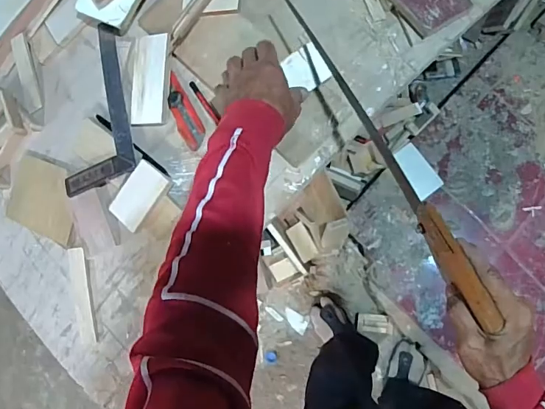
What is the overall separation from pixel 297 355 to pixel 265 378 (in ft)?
0.393

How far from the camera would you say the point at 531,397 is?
12.83 inches

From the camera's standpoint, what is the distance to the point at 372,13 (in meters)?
0.565

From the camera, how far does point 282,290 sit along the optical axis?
1281 mm

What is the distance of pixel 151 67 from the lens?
59.0cm

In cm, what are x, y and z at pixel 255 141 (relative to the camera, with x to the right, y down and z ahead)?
(-1.6, -6.0, 43.4)

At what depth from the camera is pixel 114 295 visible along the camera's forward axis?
614 mm

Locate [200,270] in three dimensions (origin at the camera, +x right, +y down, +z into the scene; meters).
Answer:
(-0.057, 0.050, 0.350)

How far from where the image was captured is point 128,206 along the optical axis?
57.7 cm

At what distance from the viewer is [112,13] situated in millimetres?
590

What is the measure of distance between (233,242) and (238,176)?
6.7 centimetres

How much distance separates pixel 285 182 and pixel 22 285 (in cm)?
45.2

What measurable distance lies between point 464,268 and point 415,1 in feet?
1.178

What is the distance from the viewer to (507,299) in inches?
13.48

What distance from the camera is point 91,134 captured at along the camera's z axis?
628 mm

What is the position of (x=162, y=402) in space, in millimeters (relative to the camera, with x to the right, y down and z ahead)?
(-75, 127, 271)

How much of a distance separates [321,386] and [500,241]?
2.151 ft
